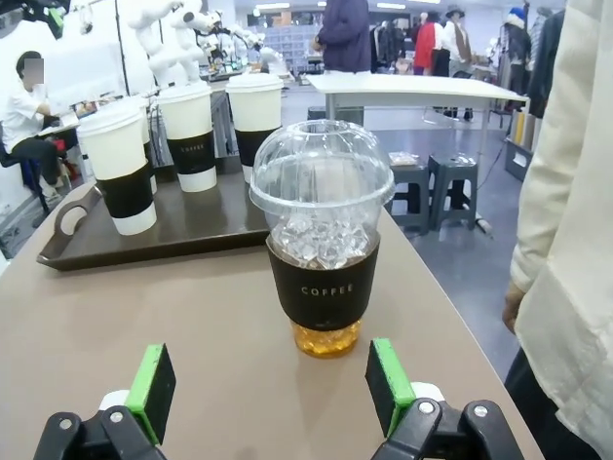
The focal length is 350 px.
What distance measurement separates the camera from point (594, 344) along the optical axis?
8.47 inches

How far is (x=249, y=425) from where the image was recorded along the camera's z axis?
223 mm

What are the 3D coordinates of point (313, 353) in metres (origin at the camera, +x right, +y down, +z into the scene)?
(0.005, 0.099, 0.274)

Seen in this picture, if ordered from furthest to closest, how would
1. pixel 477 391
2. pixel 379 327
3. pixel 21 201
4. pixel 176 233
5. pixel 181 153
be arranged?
pixel 21 201 > pixel 181 153 > pixel 176 233 > pixel 379 327 > pixel 477 391

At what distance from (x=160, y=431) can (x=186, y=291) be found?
0.274 metres

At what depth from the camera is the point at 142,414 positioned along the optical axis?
0.280 ft

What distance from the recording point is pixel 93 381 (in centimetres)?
25.1

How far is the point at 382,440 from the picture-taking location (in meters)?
0.206

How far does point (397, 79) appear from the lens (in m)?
1.889

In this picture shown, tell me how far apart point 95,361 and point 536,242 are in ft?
1.736

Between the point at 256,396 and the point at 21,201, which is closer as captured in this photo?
the point at 256,396

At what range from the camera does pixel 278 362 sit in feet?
0.900

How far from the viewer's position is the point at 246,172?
22.32 inches

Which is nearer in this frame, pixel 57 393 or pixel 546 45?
pixel 57 393

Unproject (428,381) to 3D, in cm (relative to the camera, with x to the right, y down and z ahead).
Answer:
(9.4, 11.7, 24.5)

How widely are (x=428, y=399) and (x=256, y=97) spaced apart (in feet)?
1.557

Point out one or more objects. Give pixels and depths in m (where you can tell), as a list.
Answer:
- iced cup (325, 241): 0.210 m
- dark band (325, 287)
- dome lid (323, 162): 0.196 m

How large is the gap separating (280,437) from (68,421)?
17.5cm
